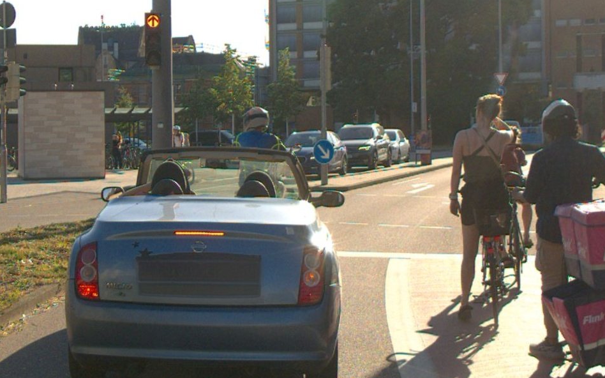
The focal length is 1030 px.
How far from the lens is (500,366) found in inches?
287

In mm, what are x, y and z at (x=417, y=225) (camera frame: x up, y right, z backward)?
(-566, 1877, -17445)

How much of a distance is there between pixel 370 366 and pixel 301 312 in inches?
60.4

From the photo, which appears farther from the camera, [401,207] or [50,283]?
[401,207]

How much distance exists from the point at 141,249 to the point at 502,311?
13.0 feet

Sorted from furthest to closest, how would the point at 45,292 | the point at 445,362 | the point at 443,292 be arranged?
the point at 443,292 > the point at 45,292 > the point at 445,362

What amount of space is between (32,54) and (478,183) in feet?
213

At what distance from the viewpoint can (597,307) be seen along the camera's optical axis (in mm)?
6365

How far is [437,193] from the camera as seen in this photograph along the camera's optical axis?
989 inches

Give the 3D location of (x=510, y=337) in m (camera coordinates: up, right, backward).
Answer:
(-1.07, 1.57, -8.13)

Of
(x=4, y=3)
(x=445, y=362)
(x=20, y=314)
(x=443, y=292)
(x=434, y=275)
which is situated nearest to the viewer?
(x=445, y=362)

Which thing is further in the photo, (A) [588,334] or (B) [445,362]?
(B) [445,362]

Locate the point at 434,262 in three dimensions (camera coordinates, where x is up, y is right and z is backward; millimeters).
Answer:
(-830, 1577, -12728)

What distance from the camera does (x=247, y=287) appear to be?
19.3ft

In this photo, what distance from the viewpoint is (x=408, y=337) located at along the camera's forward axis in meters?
8.04

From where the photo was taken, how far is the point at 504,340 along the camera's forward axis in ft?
26.5

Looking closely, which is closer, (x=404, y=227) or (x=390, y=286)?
(x=390, y=286)

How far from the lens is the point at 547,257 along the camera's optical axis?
746 cm

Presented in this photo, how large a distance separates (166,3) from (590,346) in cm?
1118

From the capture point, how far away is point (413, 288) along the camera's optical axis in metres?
10.5

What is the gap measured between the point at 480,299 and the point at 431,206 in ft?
40.6

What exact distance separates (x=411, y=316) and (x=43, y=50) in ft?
213

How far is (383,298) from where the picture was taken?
983cm
